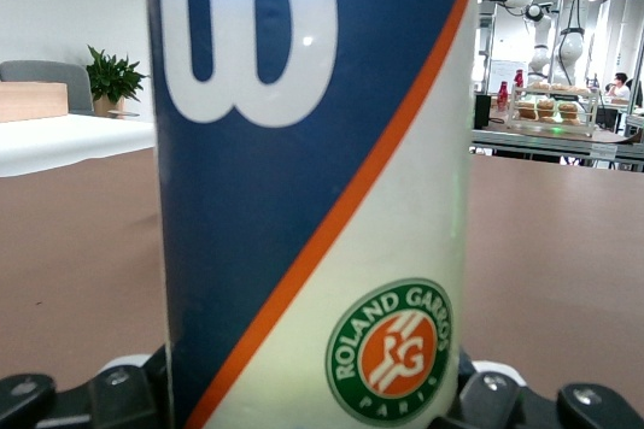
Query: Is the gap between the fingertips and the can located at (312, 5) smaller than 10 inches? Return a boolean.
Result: true
